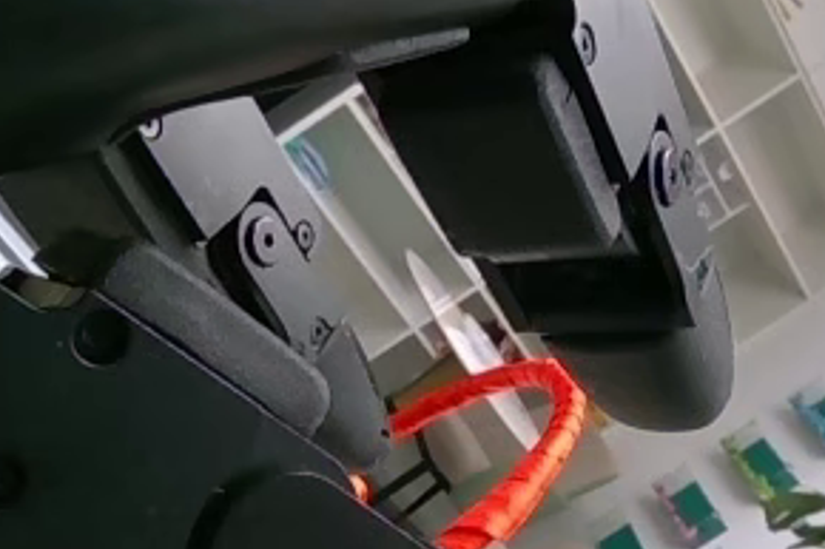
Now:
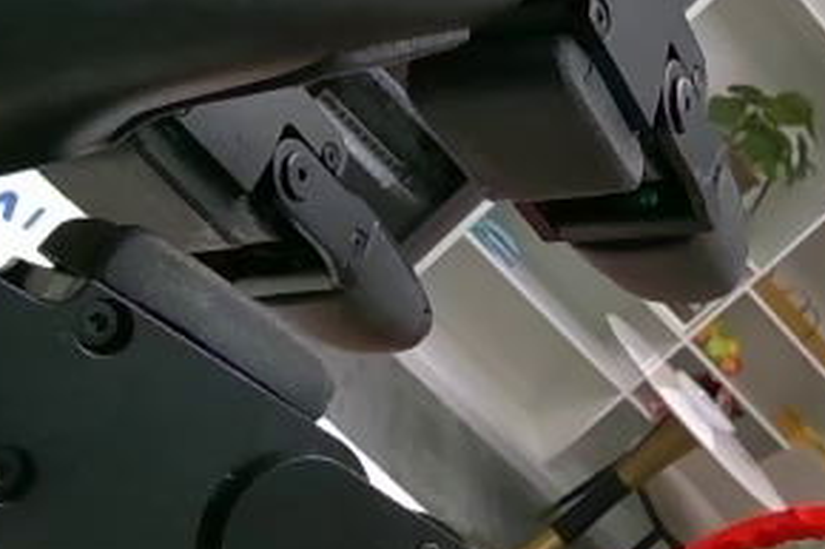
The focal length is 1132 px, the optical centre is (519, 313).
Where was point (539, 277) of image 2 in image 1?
[348, 207]
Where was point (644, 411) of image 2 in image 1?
[429, 347]
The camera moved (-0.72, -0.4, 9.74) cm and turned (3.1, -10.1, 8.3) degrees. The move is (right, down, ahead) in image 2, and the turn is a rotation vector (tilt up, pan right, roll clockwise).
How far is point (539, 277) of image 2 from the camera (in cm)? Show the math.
In image 1: (348, 207)
Lens distortion: small
With the camera's turn undone = (348, 207) rotated by (-3.1, 10.1, -8.3) degrees = (540, 280)
Parallax in y = 280 - 277 = 3 px, too small to triangulate
Estimated depth ~ 365.0 cm
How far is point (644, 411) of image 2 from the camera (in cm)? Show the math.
In image 1: (429, 347)
Lens distortion: small
With the camera's turn undone = (429, 347) rotated by (-3.1, 10.1, -8.3) degrees = (639, 407)
Parallax in x = 639 - 644 = -5 px, too small to triangulate
Estimated depth ~ 368.5 cm
